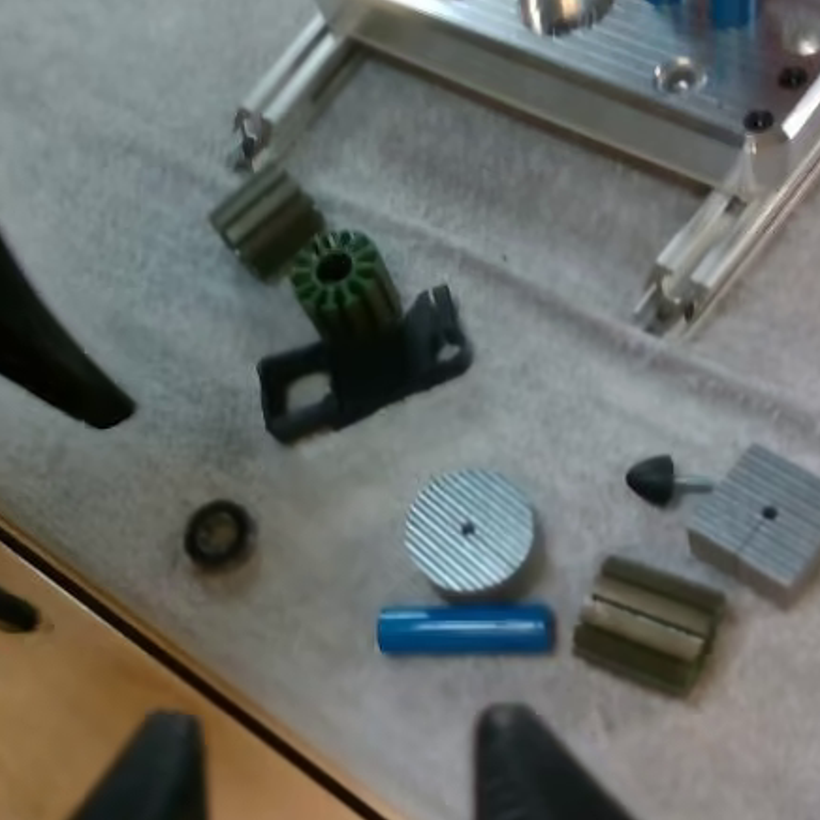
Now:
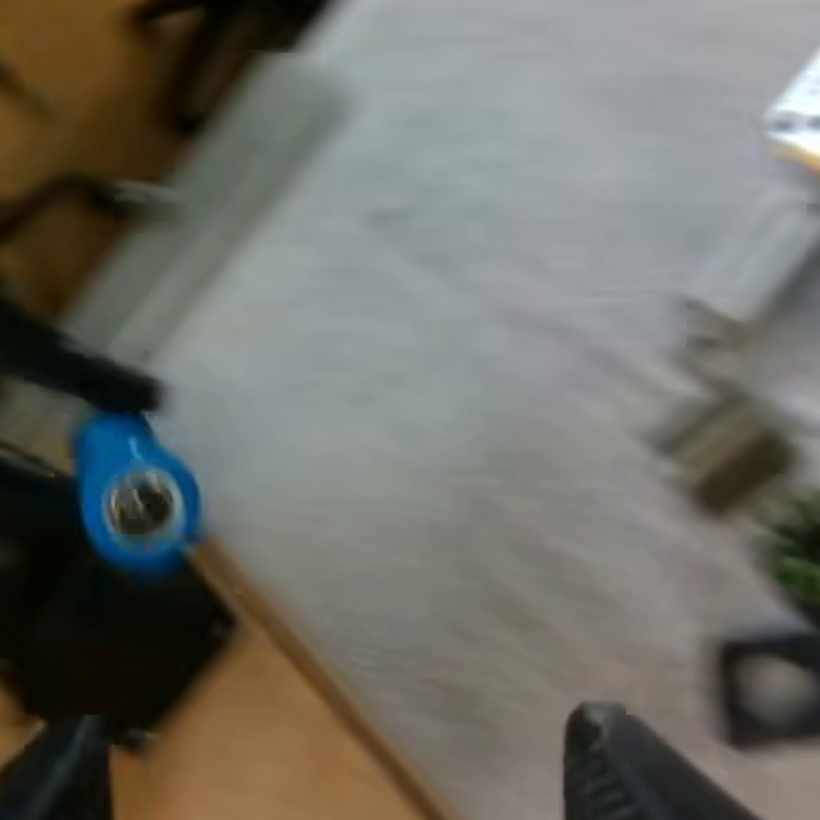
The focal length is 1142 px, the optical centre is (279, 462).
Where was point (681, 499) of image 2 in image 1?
[236, 270]
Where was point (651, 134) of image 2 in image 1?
out of view
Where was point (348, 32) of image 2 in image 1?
out of view
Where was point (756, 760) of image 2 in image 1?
[295, 450]
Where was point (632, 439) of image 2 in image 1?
[197, 228]
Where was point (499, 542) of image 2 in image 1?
[88, 323]
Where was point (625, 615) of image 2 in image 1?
[196, 365]
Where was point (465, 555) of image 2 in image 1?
hidden
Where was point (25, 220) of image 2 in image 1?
out of view
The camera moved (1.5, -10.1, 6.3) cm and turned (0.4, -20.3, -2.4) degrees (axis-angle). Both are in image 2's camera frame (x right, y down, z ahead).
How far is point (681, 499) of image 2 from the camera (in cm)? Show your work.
Same point in image 1: (236, 270)
Lens distortion: small
With the camera's turn undone = (236, 270) rotated by (-0.4, 20.3, 2.4) degrees = (662, 275)
Parallax in y = 275 − 499 = -224 px
Pixels from centre = 275 − 462 = -187 px
Depth = (focal length × move down − pixels from centre × move ahead) / parallax = (1142 × (-10.1) − (-187) × 6.3) / (-224) = (-11534.2 − (-1178.1)) / (-224) = -10356.1 / (-224) = 46.2 cm
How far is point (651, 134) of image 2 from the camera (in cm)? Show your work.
Same point in image 1: out of view, so can't triangulate
Estimated depth ≈ 55.2 cm
